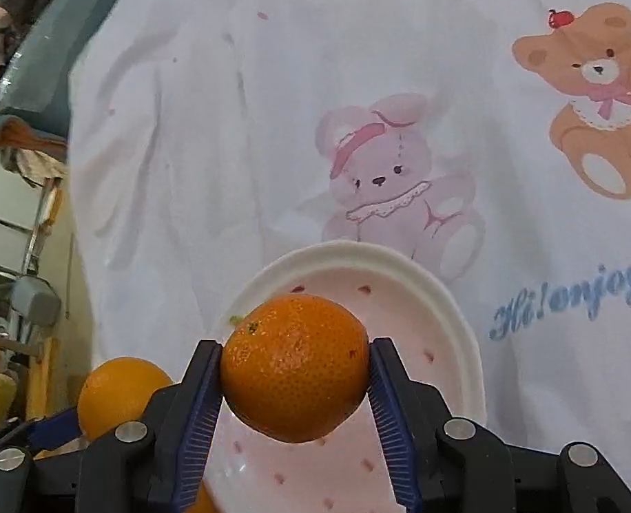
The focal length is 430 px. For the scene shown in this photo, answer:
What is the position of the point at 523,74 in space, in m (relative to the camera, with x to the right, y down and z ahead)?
(0.131, -0.111, 0.224)

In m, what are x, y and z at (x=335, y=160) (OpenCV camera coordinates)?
(0.015, -0.069, 0.303)

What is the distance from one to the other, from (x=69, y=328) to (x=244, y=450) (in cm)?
162.4

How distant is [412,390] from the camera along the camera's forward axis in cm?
9.4

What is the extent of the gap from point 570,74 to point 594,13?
0.058m

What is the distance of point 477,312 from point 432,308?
26 millimetres

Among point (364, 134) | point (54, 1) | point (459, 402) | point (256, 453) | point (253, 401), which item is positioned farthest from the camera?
point (54, 1)

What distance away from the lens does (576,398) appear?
0.160 metres

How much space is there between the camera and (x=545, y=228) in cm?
19.3

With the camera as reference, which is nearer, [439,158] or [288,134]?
[439,158]

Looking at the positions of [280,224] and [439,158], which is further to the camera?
[280,224]

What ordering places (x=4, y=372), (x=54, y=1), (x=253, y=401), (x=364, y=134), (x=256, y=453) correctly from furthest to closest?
(x=4, y=372) > (x=54, y=1) > (x=364, y=134) > (x=256, y=453) > (x=253, y=401)

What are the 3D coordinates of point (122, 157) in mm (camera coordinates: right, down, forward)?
(-216, -111, 434)

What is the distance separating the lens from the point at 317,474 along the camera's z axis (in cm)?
24.3

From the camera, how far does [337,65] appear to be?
12.94 inches

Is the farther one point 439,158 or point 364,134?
point 364,134

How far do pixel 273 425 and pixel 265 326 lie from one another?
1.05 inches

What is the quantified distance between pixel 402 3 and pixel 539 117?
16.8 cm

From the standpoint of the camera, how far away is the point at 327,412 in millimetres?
104

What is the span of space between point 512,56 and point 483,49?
0.023 metres

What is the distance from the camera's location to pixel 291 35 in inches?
14.23

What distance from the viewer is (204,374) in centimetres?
10.1

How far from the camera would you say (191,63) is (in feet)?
1.508
